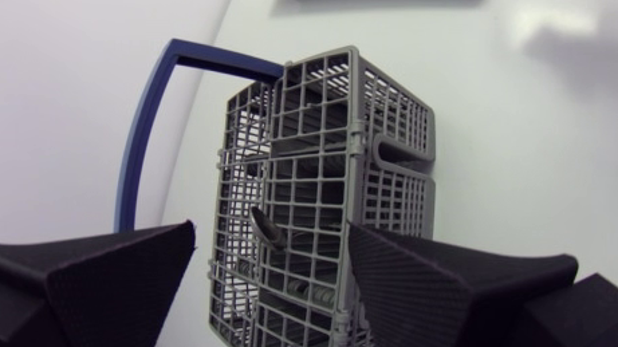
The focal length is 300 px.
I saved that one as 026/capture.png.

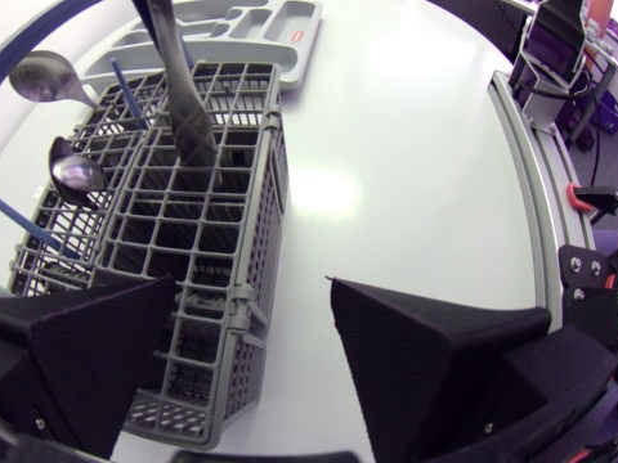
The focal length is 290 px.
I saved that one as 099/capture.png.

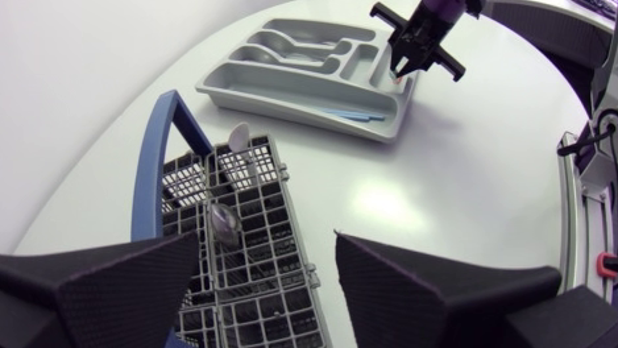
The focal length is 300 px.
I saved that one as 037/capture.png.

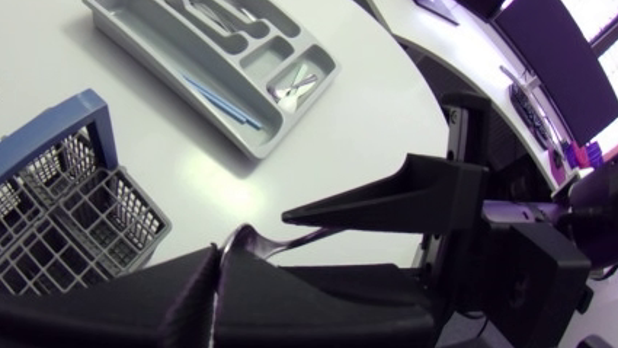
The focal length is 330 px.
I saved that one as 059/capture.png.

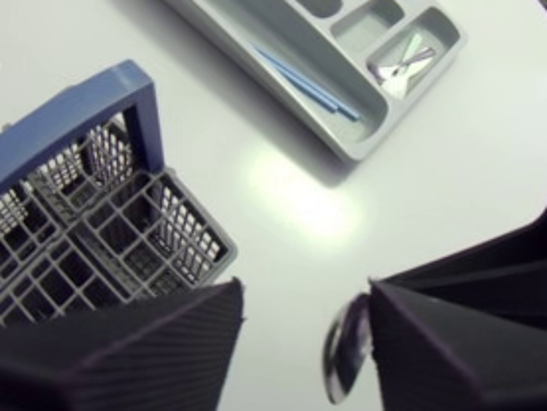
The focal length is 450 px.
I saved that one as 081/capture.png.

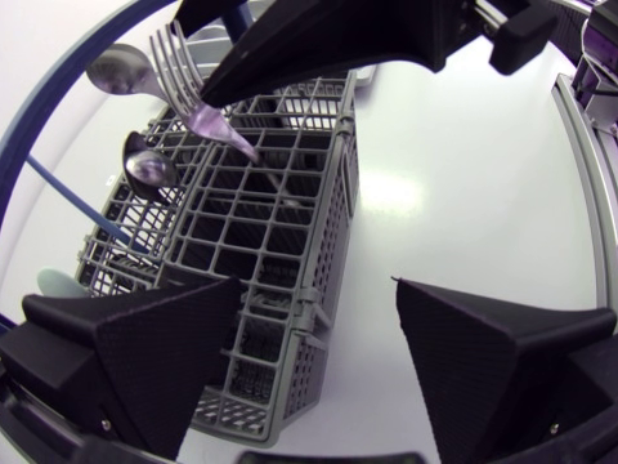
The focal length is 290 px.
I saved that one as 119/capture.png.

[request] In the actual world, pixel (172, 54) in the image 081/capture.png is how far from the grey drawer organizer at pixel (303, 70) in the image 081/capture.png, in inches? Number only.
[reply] 5.4
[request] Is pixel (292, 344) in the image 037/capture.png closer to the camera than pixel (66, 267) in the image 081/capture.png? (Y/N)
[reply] Y
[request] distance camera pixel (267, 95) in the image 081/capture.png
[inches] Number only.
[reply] 17.1
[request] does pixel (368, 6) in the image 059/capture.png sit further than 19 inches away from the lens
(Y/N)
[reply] Y
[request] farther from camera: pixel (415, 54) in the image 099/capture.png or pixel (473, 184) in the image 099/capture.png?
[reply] pixel (415, 54) in the image 099/capture.png
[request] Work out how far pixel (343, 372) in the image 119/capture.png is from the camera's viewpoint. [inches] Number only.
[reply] 8.0
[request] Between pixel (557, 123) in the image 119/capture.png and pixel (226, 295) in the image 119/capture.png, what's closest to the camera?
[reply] pixel (226, 295) in the image 119/capture.png
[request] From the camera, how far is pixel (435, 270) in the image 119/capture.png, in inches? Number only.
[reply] 8.8
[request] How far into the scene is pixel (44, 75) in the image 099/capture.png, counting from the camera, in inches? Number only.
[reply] 4.5
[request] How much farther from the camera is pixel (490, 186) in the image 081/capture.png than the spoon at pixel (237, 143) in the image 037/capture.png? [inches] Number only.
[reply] 7.2
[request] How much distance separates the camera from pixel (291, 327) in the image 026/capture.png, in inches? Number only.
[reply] 6.8
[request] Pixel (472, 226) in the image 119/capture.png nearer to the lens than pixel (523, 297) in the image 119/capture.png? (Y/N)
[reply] N
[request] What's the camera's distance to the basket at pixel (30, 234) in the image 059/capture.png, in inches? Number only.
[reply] 6.4
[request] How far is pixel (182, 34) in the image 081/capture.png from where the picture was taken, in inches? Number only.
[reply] 17.2
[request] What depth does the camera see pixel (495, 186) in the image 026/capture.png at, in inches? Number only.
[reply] 7.9
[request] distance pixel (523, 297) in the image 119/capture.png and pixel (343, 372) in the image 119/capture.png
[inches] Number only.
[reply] 6.4
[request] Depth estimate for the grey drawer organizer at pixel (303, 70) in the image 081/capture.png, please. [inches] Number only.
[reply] 17.9
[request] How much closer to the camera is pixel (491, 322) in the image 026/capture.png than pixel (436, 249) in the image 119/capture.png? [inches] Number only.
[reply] 7.6
